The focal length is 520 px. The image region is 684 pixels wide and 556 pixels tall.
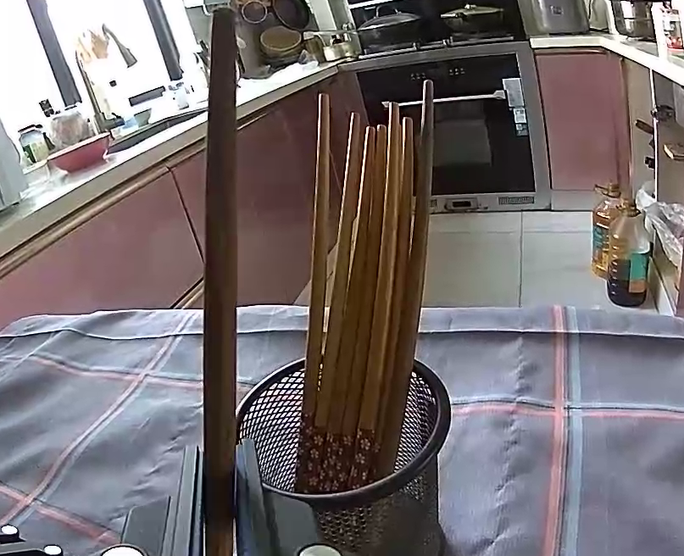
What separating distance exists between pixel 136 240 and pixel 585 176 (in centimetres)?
201.6

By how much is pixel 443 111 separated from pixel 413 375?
90.41 inches

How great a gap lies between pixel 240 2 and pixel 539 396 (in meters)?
2.816

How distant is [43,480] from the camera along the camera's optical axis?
0.316m

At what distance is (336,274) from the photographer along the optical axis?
23.5cm

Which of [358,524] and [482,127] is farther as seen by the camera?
[482,127]

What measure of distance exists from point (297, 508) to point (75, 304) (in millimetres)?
974

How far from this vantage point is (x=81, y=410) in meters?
0.394

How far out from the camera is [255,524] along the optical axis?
85 millimetres

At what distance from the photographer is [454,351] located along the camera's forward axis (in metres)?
0.368

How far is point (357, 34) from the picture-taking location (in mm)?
2571

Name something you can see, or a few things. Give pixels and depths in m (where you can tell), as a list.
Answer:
- darker chopstick [221, 256]: 0.087 m
- mesh cup [348, 501]

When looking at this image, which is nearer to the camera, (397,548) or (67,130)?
(397,548)

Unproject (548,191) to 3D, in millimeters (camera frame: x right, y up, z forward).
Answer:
(1002, 422, 2333)

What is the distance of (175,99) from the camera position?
80.44 inches

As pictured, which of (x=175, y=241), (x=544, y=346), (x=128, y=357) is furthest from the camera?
(x=175, y=241)

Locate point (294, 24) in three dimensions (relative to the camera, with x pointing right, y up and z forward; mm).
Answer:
(-197, 1450, 2724)

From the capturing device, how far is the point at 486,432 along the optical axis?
297 millimetres
